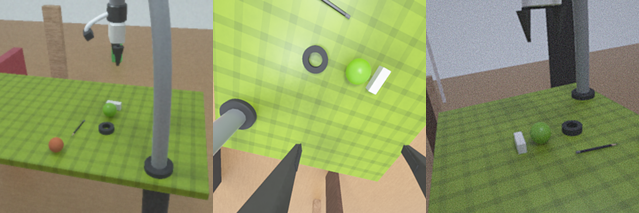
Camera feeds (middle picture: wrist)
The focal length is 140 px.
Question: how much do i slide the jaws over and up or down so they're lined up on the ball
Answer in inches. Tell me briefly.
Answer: Roughly 1.6in to the right and 0.8in up.

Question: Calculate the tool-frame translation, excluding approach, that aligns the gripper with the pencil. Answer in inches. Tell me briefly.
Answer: Correction is 0.4in to the left and 5.1in up.

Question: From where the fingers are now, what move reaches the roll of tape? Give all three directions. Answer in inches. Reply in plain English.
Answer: 2.2in to the left, 0.8in up and 9.5in forward to reach the roll of tape.

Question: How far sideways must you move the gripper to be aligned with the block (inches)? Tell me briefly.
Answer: About 3.7in to the right, I think.

